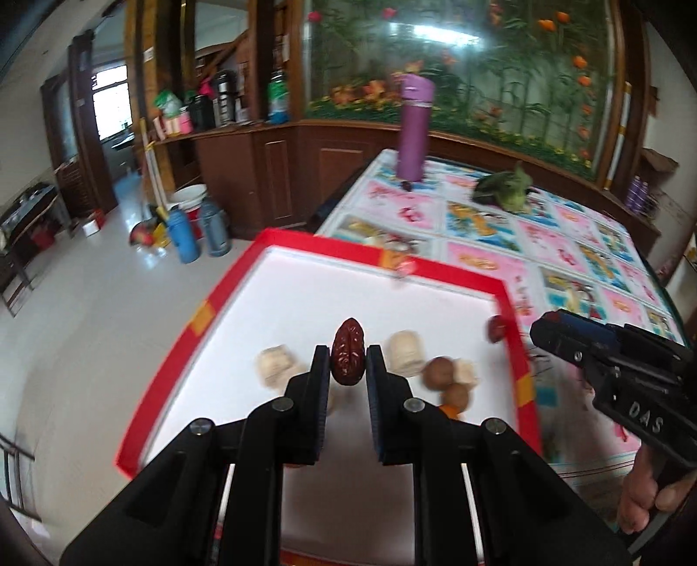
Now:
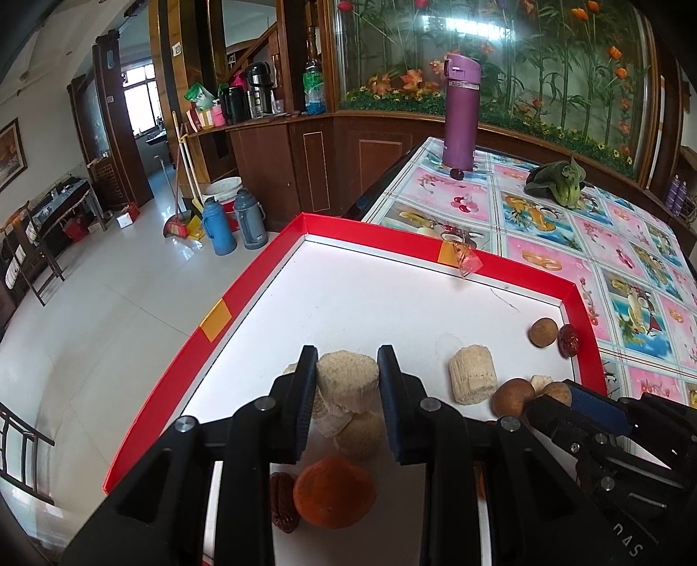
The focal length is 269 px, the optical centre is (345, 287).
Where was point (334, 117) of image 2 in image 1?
[297, 126]
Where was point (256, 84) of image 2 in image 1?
[223, 92]
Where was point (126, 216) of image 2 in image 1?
[93, 223]
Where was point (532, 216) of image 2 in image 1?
[475, 222]
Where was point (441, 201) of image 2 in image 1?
[389, 212]
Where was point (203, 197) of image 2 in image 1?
[168, 205]
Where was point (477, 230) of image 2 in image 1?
[420, 238]
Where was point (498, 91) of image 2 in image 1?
[458, 101]
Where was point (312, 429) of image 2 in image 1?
hidden
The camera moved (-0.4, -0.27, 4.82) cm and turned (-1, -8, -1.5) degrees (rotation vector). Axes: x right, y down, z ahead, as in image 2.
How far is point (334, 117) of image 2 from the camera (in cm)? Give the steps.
Match in image 1: (297, 126)
Lens distortion: too large to triangulate
Depth by eye: about 119.3 cm
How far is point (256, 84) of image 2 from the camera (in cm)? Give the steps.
Match in image 1: (223, 92)
Lens distortion: too large to triangulate
Depth by eye: about 122.2 cm
